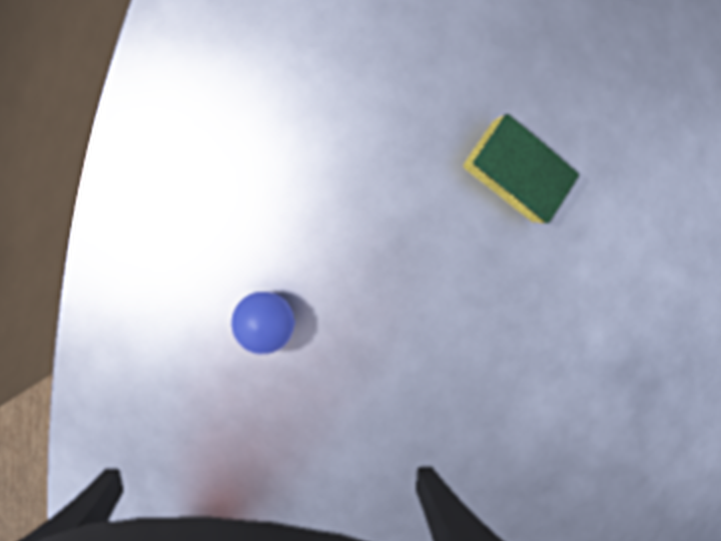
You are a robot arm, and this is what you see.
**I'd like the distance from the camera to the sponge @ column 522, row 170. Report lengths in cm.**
41.0

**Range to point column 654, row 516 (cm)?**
51.2

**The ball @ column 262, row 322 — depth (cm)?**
40.0

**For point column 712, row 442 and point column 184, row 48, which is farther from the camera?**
point column 712, row 442

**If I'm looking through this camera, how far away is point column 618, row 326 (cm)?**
47.4

